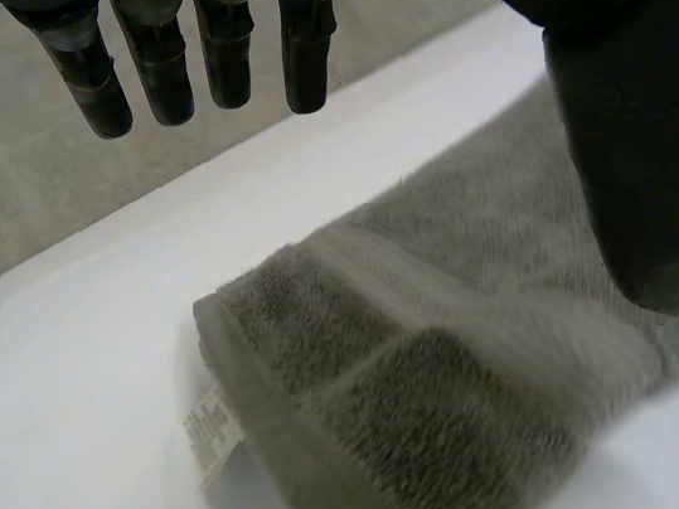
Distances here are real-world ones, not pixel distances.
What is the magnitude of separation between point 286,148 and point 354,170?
0.546 feet

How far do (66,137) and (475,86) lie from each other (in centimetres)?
46.8

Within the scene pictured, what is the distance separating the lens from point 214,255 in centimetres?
37.8

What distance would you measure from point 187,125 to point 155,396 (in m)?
0.45

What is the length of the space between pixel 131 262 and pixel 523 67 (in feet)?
1.30

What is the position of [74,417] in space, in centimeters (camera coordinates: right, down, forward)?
(-15.0, 9.3, 27.2)

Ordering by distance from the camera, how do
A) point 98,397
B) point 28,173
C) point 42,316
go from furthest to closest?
point 28,173 → point 42,316 → point 98,397

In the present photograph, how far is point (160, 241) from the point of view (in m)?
0.46

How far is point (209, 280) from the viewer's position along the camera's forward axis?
13.62 inches

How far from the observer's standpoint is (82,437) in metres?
0.25

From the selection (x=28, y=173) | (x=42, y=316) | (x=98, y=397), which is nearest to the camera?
(x=98, y=397)

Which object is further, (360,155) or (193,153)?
(193,153)

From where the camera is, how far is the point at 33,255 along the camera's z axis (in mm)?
605

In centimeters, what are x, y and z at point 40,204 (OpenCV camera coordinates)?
(-36.8, -6.1, 59.4)

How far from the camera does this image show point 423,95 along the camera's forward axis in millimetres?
506

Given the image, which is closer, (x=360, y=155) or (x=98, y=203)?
(x=360, y=155)

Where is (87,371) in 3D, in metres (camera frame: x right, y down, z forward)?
(-0.163, 0.075, 0.310)

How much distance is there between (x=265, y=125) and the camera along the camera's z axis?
0.67 meters

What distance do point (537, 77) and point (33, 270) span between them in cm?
56.3

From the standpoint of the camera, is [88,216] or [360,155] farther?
[88,216]

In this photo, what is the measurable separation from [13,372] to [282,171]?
0.922 feet

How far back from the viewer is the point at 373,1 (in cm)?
66.8

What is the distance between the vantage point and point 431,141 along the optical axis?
395 millimetres
